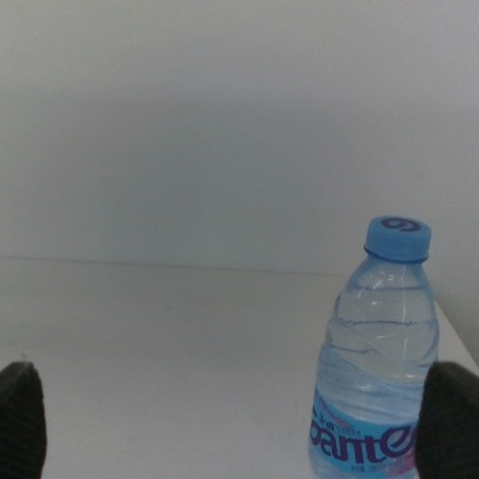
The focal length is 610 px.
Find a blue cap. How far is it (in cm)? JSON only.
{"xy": [398, 236], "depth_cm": 30.9}
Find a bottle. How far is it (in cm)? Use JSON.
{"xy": [377, 355], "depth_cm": 32.5}
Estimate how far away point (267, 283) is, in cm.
62.9
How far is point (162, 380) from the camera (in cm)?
46.3
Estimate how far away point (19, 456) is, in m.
0.104
